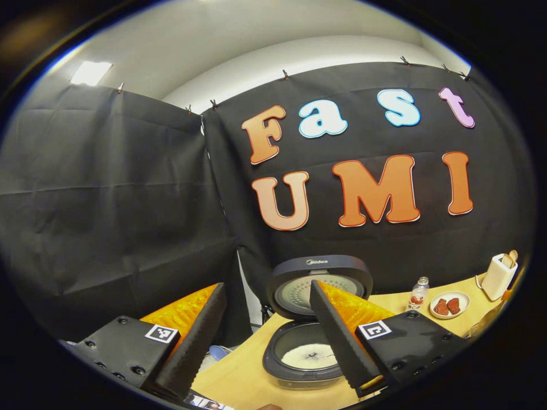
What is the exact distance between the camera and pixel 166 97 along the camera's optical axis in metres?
2.018

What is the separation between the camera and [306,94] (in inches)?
32.25

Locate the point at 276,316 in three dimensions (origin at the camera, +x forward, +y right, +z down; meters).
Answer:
(0.640, 0.022, 0.535)

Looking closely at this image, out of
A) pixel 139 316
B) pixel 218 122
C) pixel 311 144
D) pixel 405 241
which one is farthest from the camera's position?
pixel 218 122

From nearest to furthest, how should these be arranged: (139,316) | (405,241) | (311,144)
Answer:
1. (139,316)
2. (405,241)
3. (311,144)

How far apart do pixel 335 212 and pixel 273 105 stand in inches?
29.90

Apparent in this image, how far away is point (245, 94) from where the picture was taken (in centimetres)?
100.2

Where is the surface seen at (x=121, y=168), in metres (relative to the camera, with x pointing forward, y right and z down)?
(0.543, -0.620, -0.176)

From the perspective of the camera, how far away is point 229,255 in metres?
1.089

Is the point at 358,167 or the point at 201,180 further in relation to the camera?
the point at 201,180

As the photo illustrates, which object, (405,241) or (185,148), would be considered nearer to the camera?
(405,241)

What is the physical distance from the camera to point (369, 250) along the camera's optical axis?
72.3cm

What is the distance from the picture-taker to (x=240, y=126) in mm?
1040

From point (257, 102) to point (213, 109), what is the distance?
389 millimetres

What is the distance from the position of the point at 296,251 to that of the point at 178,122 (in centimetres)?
114.4

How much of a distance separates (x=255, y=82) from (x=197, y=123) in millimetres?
572

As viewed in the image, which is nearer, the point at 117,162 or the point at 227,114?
the point at 117,162

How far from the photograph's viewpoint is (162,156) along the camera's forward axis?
0.784 meters

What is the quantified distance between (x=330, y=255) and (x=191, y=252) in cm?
73.0

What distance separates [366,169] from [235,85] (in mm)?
1243

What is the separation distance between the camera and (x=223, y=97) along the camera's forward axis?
112.6 centimetres

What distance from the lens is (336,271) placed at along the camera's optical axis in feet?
0.994

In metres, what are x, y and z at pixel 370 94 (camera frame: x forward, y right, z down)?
(0.649, 0.493, -0.617)
